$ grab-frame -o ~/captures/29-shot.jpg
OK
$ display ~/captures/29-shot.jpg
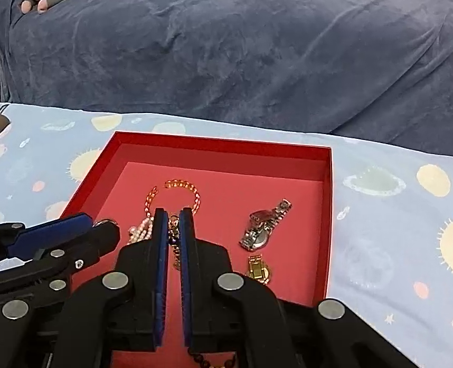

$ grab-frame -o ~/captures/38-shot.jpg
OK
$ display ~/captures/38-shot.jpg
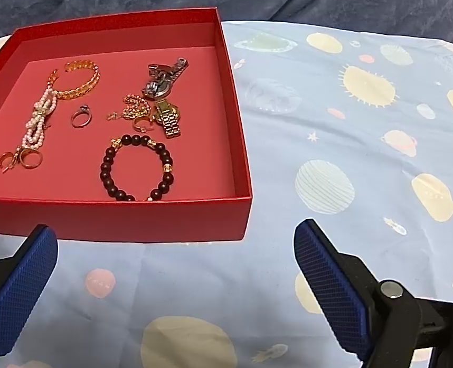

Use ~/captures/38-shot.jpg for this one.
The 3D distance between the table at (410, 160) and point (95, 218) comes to 26 centimeters.
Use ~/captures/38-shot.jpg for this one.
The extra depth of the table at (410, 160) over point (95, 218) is 8 centimeters.
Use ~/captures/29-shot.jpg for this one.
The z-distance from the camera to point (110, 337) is 7 centimeters.
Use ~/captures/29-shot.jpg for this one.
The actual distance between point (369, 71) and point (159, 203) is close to 60 centimeters.
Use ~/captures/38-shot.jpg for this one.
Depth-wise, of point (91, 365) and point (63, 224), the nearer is point (91, 365).
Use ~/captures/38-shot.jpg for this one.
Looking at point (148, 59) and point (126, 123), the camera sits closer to point (126, 123).
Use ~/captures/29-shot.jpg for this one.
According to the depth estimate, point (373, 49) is 65 centimeters from the camera.
